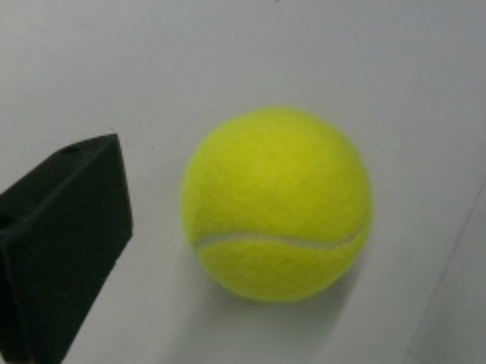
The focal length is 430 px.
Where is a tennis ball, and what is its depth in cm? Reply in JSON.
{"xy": [277, 193], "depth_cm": 12.2}
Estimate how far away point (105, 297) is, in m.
0.16
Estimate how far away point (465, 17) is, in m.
0.27
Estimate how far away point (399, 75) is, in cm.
24.2
